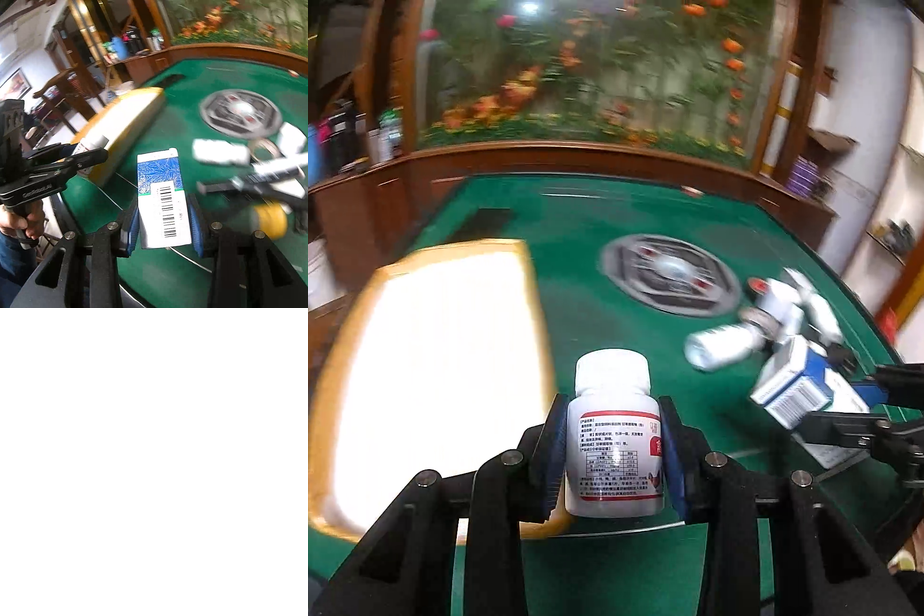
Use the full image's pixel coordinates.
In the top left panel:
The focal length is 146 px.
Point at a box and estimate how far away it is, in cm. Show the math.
Location: (163, 196)
Edges: (137, 201), (185, 196)
Size in the image = sqrt((185 - 137)^2 + (201 - 196)^2) = 48 px
Actual size: about 3.5 cm
Distance = focal length * actual size / size in the image = 146 * 3.5 / 48 = 10.6 cm
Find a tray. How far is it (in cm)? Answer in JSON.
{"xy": [132, 123], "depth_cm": 28.7}
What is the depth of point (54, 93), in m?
2.606
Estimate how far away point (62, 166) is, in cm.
11.6
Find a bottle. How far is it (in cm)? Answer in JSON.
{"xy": [92, 144], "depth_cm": 16.2}
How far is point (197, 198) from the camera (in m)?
0.197
